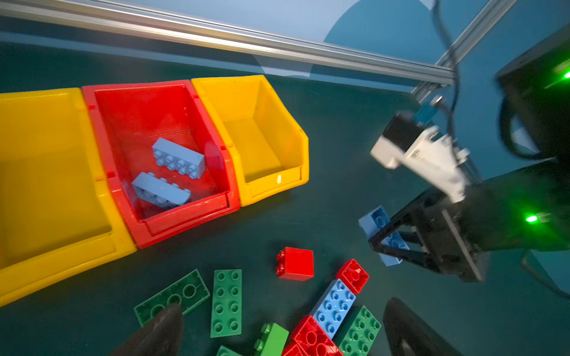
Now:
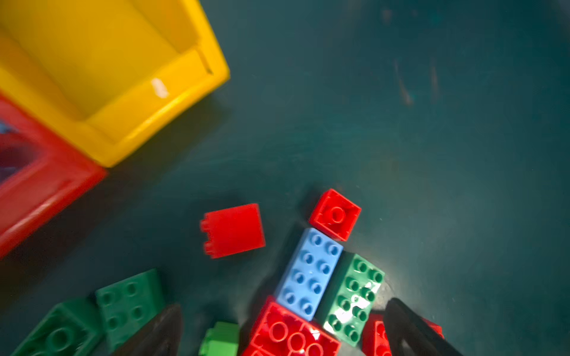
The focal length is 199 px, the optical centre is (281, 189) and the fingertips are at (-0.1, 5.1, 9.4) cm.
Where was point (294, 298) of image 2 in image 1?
[324, 318]
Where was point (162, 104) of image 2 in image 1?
[276, 186]
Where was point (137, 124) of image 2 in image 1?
[264, 191]
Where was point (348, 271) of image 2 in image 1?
[358, 314]
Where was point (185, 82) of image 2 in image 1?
[289, 180]
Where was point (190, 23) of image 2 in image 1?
[300, 157]
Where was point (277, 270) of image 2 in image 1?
[310, 301]
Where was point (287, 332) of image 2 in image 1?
[316, 340]
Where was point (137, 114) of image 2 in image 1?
[265, 187]
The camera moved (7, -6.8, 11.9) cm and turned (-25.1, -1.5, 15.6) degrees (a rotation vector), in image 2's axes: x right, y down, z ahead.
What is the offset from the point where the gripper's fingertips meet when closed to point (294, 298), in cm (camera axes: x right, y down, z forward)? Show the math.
Same point in image 1: (324, 318)
Lens distortion: small
Corrected for the turn = (324, 318) rotated by (25.1, 1.5, -15.6) degrees = (341, 204)
Parallax in y = 204 - 298 = -94 px
Pixels from centre = 204 - 189 = 15 px
Depth = (focal length × move down - pixels from centre × move ahead) / parallax = (199 × (-6.8) - 15 × 11.9) / (-94) = (-1353.2 - 178.5) / (-94) = -1531.7 / (-94) = 16.3 cm
Right of the camera ≈ 1.1 cm
Down from the camera ≈ 8.3 cm
From the fingertips = (right, down, depth) - fingertips = (1.1, 8.3, 16.3) - (-0.1, 5.1, 9.4) = (1.2, 3.2, 6.9) cm
If I closed now, would that point be between the fingertips? no
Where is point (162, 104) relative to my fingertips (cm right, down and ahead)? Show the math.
Same point in image 1: (276, 186)
Lens distortion: small
Corrected for the turn = (276, 186) rotated by (25.1, 1.5, -15.6) degrees = (267, 94)
Parallax in x = 267 - 162 = 105 px
Pixels from centre = 267 - 281 = -14 px
Depth = (focal length × move right - pixels from centre × move ahead) / parallax = (199 × 7 - (-14) × 11.9) / 105 = (1393 - (-166.6)) / 105 = 1559.6 / 105 = 14.9 cm
Right of the camera ≈ -9.0 cm
Down from the camera ≈ -6.0 cm
From the fingertips = (right, down, depth) - fingertips = (-9.0, -6.0, 14.9) - (-0.1, 5.1, 9.4) = (-8.9, -11.1, 5.5) cm
If I closed now, would that point be between the fingertips? no
